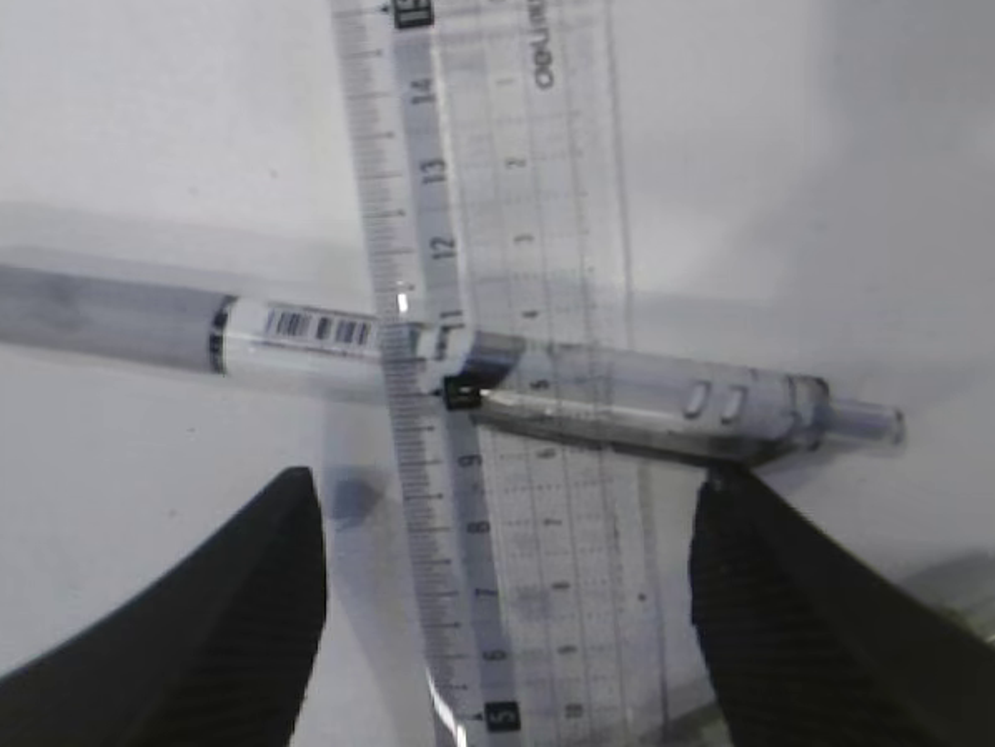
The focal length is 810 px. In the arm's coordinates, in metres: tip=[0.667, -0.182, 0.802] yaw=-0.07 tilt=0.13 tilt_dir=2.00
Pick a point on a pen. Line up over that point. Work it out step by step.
Pen: pixel (143, 323)
Spot straight below the gripper: (503, 479)
Offset right in the image ≈ -0.050 m
Offset up in the image ≈ 0.026 m
Image right, in the arm's axes = (cos(yaw), sin(yaw)) = (cos(-0.07), sin(-0.07)) = (0.998, -0.070)
Image up, in the arm's axes = (-sin(yaw), cos(yaw)) = (0.070, 0.998)
Move = offset right × image right + offset up × image up = -0.050 × (0.998, -0.070) + 0.026 × (0.070, 0.998) = (-0.048, 0.029) m
Target = tip + move = (0.667, -0.182) + (-0.048, 0.029) = (0.619, -0.153) m
Distance to move = √((-0.048)² + 0.029²) = 0.056 m
Lined up before the move (within 0.02 m)? 0.056 ≥ 0.02, so no
